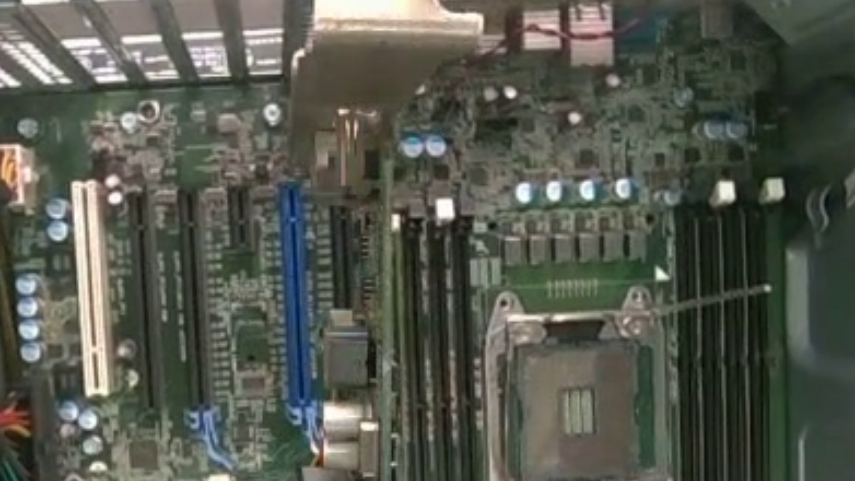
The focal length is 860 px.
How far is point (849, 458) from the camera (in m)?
0.33
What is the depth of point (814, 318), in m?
0.35
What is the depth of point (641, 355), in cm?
36.0
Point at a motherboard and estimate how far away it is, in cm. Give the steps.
Location: (556, 272)
Edge pixels: (37, 385), (780, 352)
Span in the image = sqrt((780 - 37)^2 + (385 - 352)^2) = 744 px
True span ≈ 31.0 cm
Distance from the camera = focal length * true span / span in the image = 860 * 31.0 / 744 = 35.8 cm
